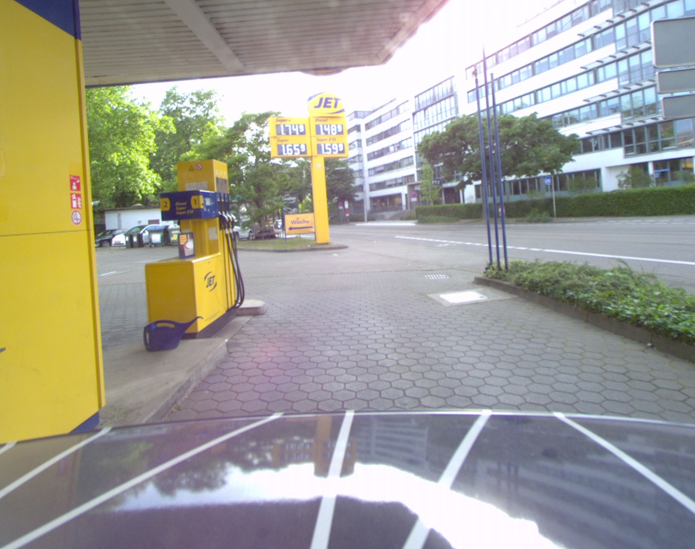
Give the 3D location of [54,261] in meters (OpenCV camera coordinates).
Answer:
(-1.79, -0.09, 2.51)

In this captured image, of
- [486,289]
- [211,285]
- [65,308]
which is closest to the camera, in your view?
[65,308]

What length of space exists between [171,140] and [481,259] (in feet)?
189

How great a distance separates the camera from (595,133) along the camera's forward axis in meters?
35.8

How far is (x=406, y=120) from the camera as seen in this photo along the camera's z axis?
65.2 m

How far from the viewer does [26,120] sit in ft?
7.38

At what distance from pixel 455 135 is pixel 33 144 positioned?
3384cm

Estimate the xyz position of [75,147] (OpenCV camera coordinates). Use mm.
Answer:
(-1844, -862, 2663)

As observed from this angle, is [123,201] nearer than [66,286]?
No

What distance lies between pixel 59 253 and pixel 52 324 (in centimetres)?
43

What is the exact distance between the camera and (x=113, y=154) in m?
33.1

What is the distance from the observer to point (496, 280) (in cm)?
823

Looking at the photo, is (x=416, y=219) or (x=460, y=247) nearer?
(x=460, y=247)

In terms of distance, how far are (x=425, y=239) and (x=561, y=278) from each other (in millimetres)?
16576

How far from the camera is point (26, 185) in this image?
228 centimetres

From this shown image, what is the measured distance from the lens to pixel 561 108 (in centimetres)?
3851

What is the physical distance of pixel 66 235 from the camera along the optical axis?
2590mm

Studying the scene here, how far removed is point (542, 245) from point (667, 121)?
10.5 meters

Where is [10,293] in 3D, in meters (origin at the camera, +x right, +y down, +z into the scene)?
(-1.79, 0.09, 2.22)

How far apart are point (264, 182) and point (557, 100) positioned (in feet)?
107

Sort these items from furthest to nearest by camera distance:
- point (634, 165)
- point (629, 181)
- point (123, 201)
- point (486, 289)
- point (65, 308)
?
point (123, 201)
point (634, 165)
point (629, 181)
point (486, 289)
point (65, 308)

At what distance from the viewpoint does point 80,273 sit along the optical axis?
2.74 meters

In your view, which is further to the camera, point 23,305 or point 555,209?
point 555,209
